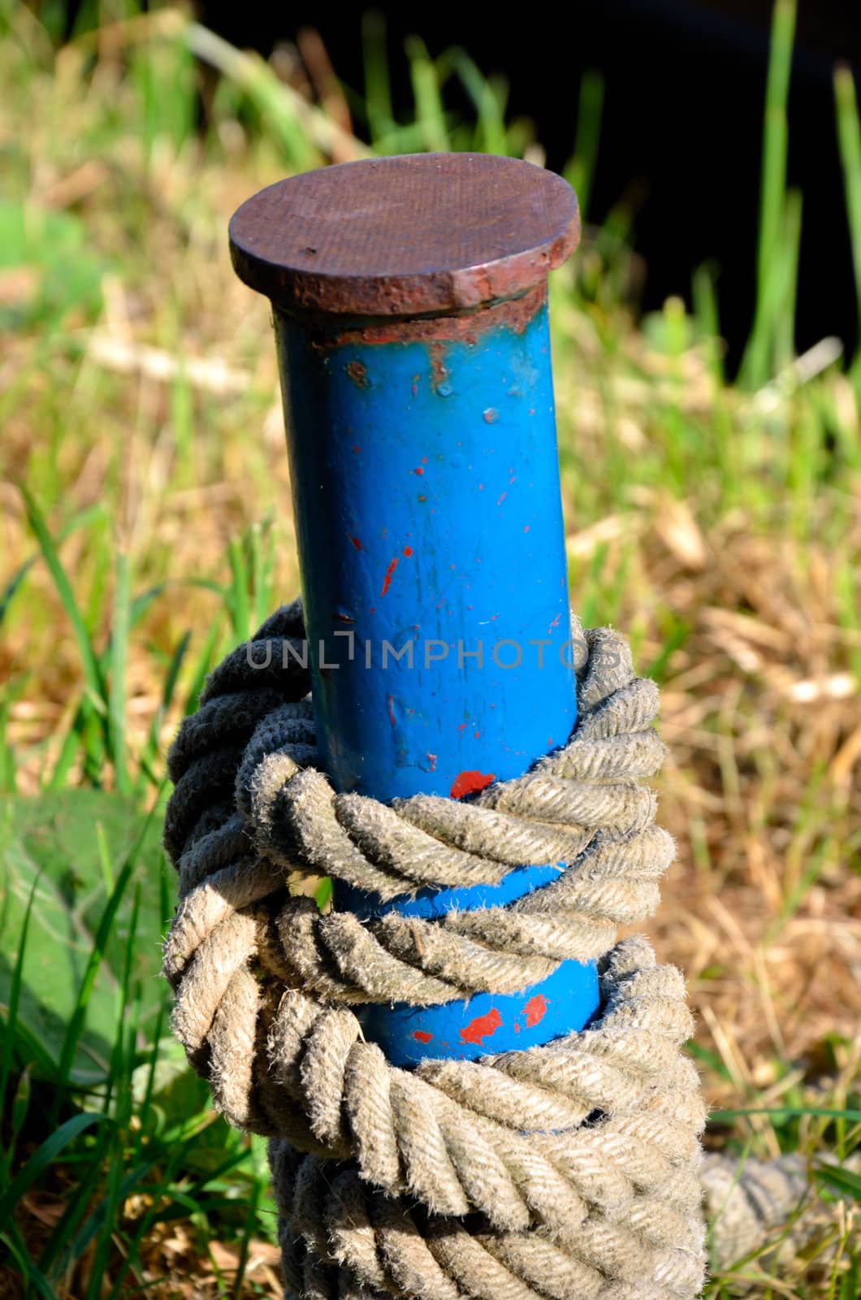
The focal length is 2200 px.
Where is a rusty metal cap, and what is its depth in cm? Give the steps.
Pixel: (404, 234)
Edge pixels: (231, 250), (579, 218)
Apparent size = sqrt((579 - 231)^2 + (250 - 218)^2) = 349 px
Real size: about 12.2 cm
Depth = focal length * real size / apparent size = 2200 * 12.2 / 349 = 76.9 cm
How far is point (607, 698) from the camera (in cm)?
88.4
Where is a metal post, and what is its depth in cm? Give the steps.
Pixel: (426, 504)
Edge pixels: (393, 160), (478, 1050)
Apparent size = sqrt((478 - 393)^2 + (1050 - 160)^2) = 894 px
Real size: about 32.3 cm
Depth = focal length * real size / apparent size = 2200 * 32.3 / 894 = 79.5 cm
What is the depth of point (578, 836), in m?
0.841
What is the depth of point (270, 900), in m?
0.890
